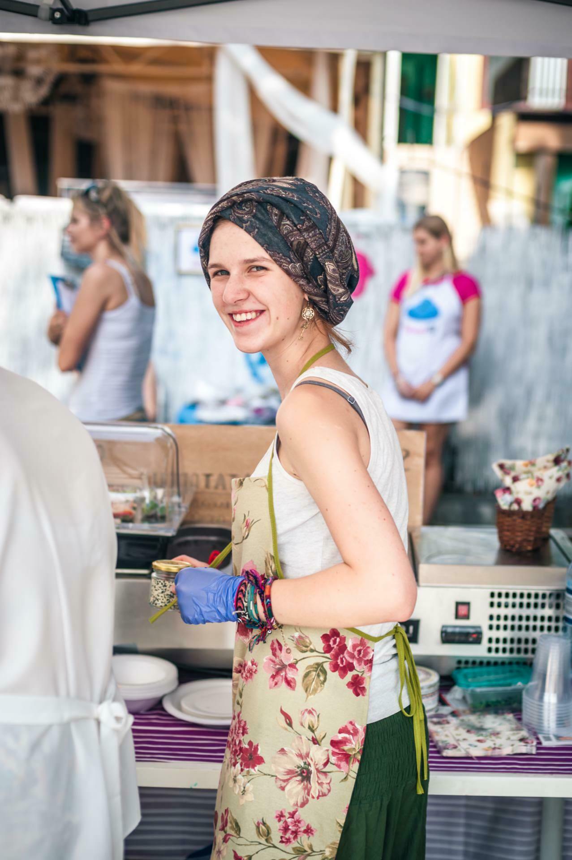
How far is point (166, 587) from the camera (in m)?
1.542
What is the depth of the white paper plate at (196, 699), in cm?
194.1
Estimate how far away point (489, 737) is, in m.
1.855
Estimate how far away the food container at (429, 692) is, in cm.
194.2
